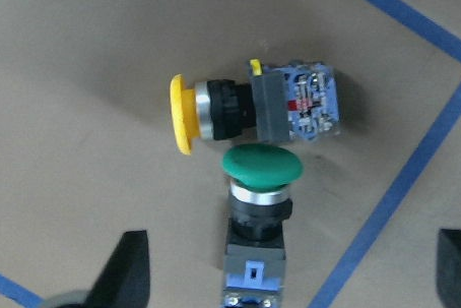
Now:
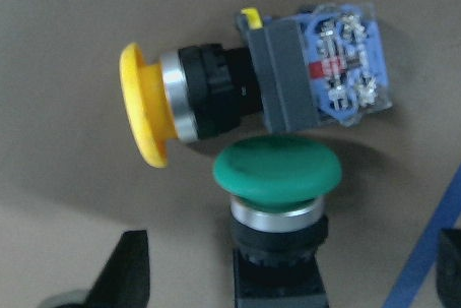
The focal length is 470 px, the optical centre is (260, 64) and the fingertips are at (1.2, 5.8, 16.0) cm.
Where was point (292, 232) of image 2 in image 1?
[266, 205]
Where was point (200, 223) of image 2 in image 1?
[209, 197]
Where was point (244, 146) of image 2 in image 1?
[242, 148]
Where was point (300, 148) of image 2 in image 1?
[277, 154]
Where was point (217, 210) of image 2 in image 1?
[221, 190]
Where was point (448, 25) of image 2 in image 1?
[391, 84]
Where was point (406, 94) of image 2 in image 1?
[356, 127]
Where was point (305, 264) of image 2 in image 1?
[273, 228]
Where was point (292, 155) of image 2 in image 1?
[272, 157]
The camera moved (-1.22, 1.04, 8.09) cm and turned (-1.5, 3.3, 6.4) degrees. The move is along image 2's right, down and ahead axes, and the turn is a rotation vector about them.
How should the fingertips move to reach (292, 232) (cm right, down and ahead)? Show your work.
In image 1: (266, 205)
Lens distortion: small
Corrected for the turn = (266, 205) rotated by (1.5, -3.3, -6.4) degrees = (254, 192)
Parallax in y = 192 - 232 = -40 px
Pixels from centre = 192 - 64 = 128 px
Depth = (focal length * move down - pixels from centre * move ahead) / parallax = (470 * 1.04 - 128 * 8.09) / (-40) = (488.8 - 1035.52) / (-40) = -546.72 / (-40) = 13.7 cm
Right of the camera = (x - centre x) * depth / focal length = (292 - 260) * 13.7 / 470 = 0.9 cm
Down from the camera = (y - centre y) * depth / focal length = (232 - 64) * 13.7 / 470 = 4.9 cm
Offset = (right, down, depth) - fingertips = (0.9, 4.9, 13.7) - (1.2, 5.8, 16.0) = (-0.3, -0.9, -2.3) cm
Would the fingertips close on that exact spot? maybe
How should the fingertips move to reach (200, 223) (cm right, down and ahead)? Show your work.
In image 1: (209, 197)
Lens distortion: small
Corrected for the turn = (209, 197) rotated by (1.5, -3.3, -6.4) degrees = (196, 191)
Parallax in y = 191 - 223 = -32 px
Pixels from centre = 191 - 64 = 127 px
Depth = (focal length * move down - pixels from centre * move ahead) / parallax = (470 * 1.04 - 127 * 8.09) / (-32) = (488.8 - 1027.43) / (-32) = -538.63 / (-32) = 16.8 cm
Right of the camera = (x - centre x) * depth / focal length = (200 - 260) * 16.8 / 470 = -2.1 cm
Down from the camera = (y - centre y) * depth / focal length = (223 - 64) * 16.8 / 470 = 5.7 cm
Offset = (right, down, depth) - fingertips = (-2.1, 5.7, 16.8) - (1.2, 5.8, 16.0) = (-3.3, -0.1, 0.8) cm
Would the fingertips close on that exact spot? maybe
